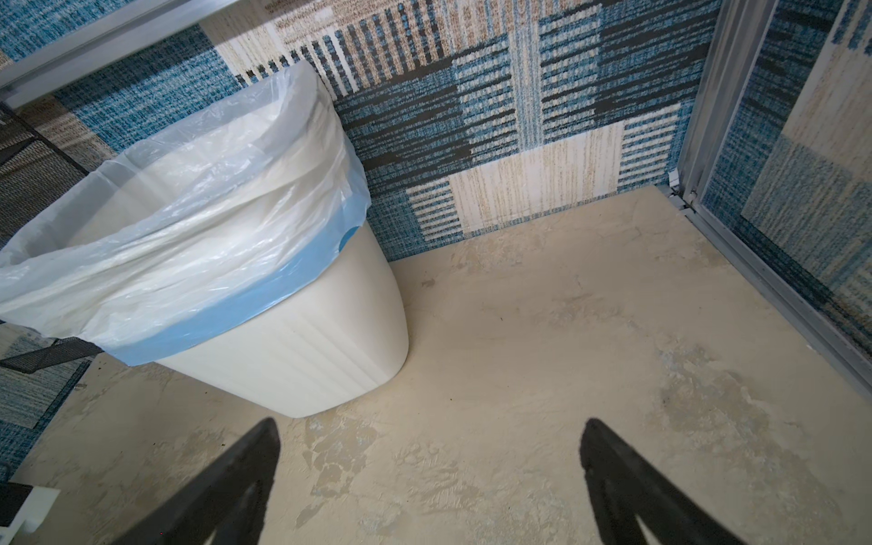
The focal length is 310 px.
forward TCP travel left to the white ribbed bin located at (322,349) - 6.8in
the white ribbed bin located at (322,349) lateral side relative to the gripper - left
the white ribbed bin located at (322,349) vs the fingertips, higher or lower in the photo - higher
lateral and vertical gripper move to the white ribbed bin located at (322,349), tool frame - 4.0in left, 4.4in down
